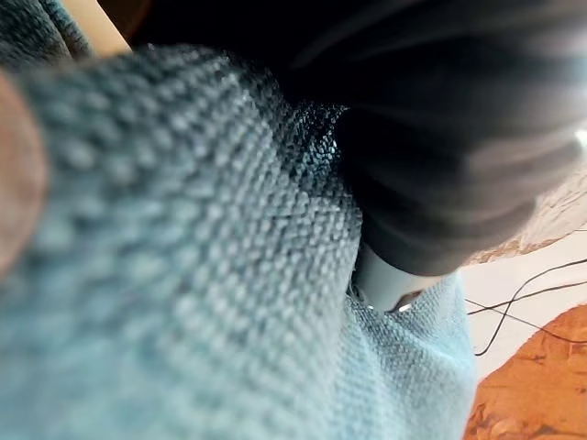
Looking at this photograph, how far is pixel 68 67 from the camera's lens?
0.042 metres

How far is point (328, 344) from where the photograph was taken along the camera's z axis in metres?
0.067

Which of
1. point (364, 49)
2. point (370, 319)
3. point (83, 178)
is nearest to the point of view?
point (83, 178)

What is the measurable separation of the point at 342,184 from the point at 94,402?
61mm

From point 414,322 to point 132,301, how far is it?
8.3cm

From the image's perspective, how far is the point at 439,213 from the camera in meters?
0.073

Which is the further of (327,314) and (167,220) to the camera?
(327,314)

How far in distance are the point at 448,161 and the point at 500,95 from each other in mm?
15

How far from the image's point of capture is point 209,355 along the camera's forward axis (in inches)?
1.80

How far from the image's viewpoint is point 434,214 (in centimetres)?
7.3

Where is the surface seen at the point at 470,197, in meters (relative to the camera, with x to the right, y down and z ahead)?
(0.041, -0.009, 0.069)

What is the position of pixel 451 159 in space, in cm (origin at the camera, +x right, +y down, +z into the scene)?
(3.4, -1.7, 6.4)

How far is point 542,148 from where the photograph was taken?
64 mm

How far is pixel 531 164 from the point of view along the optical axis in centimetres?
6.6

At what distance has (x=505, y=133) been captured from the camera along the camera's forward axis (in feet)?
0.194

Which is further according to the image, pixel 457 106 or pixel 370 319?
pixel 370 319

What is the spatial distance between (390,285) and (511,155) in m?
0.042

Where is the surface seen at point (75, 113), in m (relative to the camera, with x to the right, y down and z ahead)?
(-0.031, -0.017, 0.039)

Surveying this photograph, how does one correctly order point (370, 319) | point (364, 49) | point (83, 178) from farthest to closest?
point (370, 319), point (364, 49), point (83, 178)

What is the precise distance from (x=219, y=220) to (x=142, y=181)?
13 millimetres

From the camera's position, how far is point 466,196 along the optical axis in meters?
0.069

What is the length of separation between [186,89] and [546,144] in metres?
0.076
